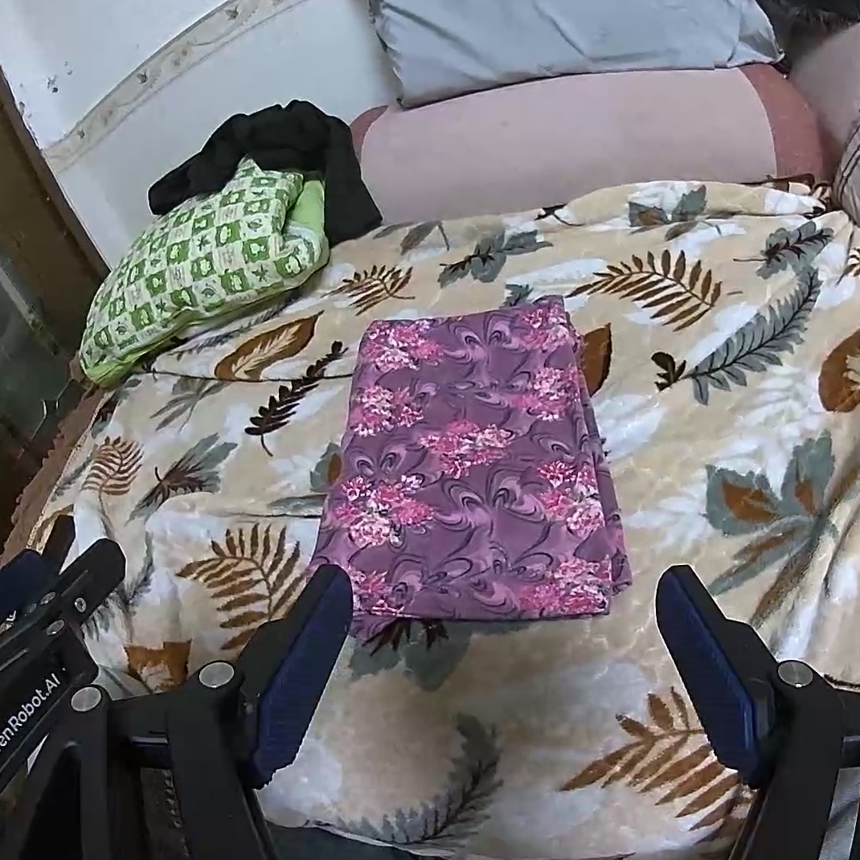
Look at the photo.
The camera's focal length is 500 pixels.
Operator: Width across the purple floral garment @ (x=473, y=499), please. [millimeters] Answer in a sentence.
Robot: Edge to edge, the purple floral garment @ (x=473, y=499) spans 212 millimeters.
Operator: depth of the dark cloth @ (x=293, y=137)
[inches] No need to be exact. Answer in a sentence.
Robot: In camera coordinates, the dark cloth @ (x=293, y=137) has a depth of 26 inches.
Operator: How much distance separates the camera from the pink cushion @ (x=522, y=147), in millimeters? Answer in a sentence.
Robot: The pink cushion @ (x=522, y=147) appears at a camera distance of 637 millimeters.
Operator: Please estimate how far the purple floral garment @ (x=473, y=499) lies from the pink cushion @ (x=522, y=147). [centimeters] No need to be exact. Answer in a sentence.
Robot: From the purple floral garment @ (x=473, y=499) to the pink cushion @ (x=522, y=147) it is 55 centimeters.
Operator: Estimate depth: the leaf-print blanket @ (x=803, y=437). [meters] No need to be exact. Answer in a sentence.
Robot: The range from the camera to the leaf-print blanket @ (x=803, y=437) is 0.33 meters.
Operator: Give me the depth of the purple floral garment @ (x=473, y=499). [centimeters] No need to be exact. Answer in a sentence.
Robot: In this image, the depth of the purple floral garment @ (x=473, y=499) is roughly 35 centimeters.
